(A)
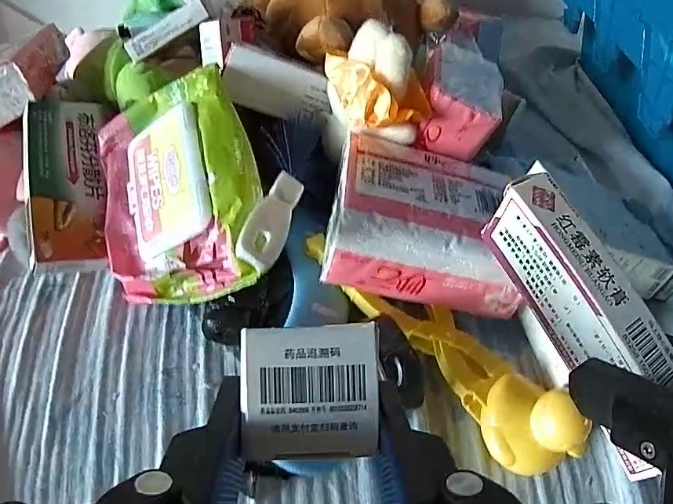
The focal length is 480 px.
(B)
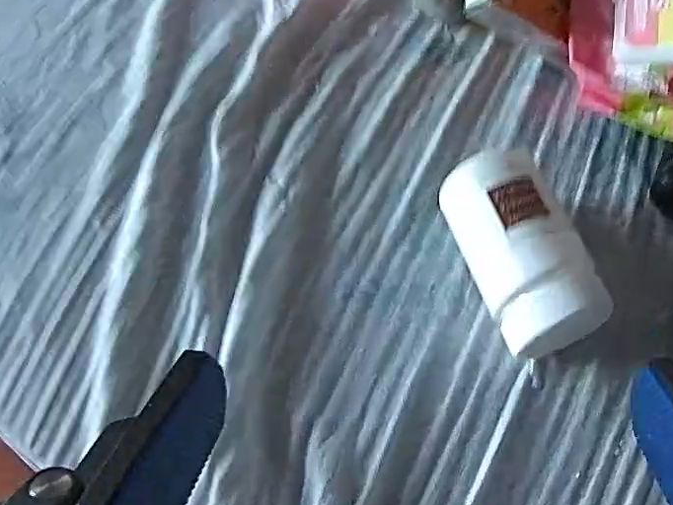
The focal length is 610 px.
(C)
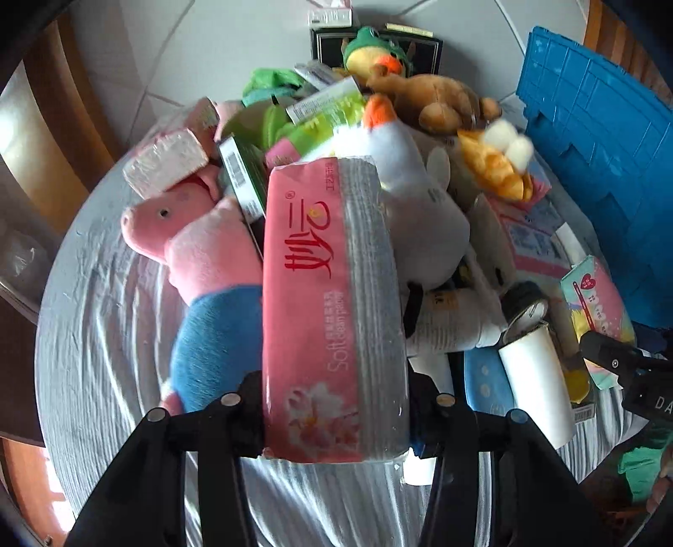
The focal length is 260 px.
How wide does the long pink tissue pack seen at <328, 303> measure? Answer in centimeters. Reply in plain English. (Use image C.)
Best guess: 4.5 cm.

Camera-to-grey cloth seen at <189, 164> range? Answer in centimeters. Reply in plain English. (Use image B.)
28.3 cm, roughly.

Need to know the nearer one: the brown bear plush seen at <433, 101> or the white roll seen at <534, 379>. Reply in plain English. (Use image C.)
That's the white roll.

